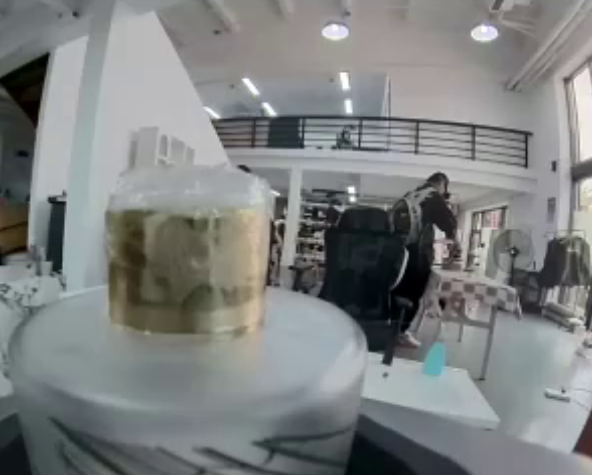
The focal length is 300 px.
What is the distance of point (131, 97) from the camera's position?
9.210 feet

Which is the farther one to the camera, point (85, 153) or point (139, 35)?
point (139, 35)

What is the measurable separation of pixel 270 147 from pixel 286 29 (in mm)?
3172

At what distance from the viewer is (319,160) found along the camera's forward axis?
7.232m

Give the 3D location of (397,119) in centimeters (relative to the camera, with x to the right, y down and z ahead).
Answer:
(240.8, -263.9, 698.1)

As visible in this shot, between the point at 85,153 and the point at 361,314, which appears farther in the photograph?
the point at 361,314

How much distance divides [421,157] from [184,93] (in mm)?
5153

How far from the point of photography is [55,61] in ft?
6.103

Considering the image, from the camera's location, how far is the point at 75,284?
1.540m

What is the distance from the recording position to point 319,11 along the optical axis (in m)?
6.593

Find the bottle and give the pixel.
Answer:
(188, 435)

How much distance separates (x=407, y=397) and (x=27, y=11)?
3.598 metres

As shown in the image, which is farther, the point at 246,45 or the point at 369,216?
the point at 246,45

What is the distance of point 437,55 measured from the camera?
261.19 inches

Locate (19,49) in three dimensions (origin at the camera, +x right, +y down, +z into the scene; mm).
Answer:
(-2321, -1785, 1709)

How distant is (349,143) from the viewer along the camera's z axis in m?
7.673

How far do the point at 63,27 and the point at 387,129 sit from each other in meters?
6.909

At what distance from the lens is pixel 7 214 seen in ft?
6.331
